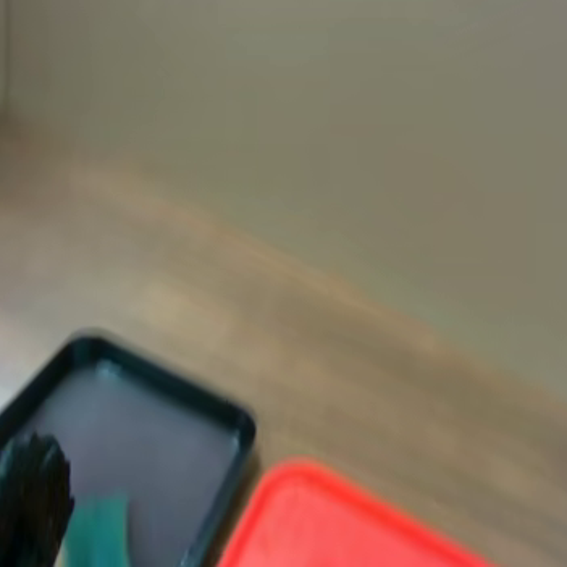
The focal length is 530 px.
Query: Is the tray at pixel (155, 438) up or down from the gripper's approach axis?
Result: down
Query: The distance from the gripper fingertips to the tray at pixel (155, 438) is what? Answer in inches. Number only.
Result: 16.3
